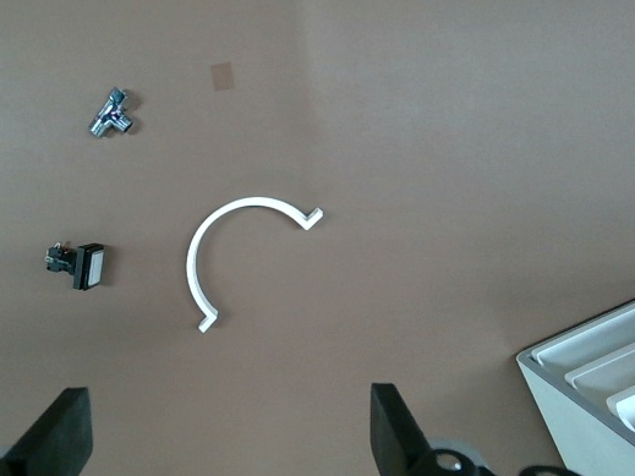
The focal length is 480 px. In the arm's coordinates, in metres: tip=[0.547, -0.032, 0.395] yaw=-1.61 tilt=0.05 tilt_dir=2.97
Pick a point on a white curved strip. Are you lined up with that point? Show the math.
White curved strip: at (306, 222)
Going straight down, the gripper lands at: (256, 223)
Error right in the picture: about 0.058 m
Error up in the picture: about 0.003 m
Picture right, in the arm's axes = (cos(yaw), sin(yaw)) = (cos(-1.61), sin(-1.61)) = (-0.039, -0.999)
Picture up, in the arm's axes = (-sin(yaw), cos(yaw)) = (0.999, -0.039)
Move = error right * picture right + error up * picture up = 0.058 * (-0.039, -0.999) + 0.003 * (0.999, -0.039) = (0.001, -0.058) m
Goal = tip + move = (0.547, -0.032) + (0.001, -0.058) = (0.548, -0.090) m
Distance to move = sqrt(0.001^2 + (-0.058)^2) = 0.058 m
Lined up (within 0.02 m)? 0.058 >= 0.02, so no
